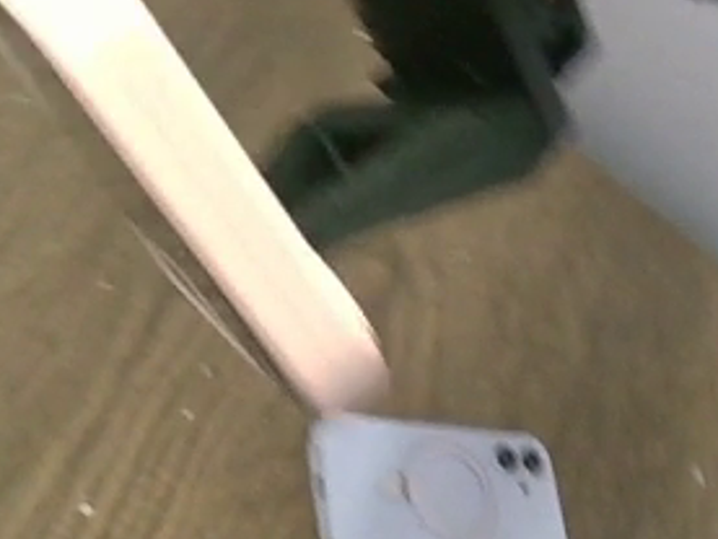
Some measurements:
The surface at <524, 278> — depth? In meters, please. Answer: 0.659 meters.
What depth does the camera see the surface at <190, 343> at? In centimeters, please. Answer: 49.2 centimeters.
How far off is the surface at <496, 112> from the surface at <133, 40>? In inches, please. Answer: 4.4 inches.
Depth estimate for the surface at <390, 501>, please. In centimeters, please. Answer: 49.4 centimeters.
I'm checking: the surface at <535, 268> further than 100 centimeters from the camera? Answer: No.
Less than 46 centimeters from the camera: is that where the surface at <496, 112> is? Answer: Yes.
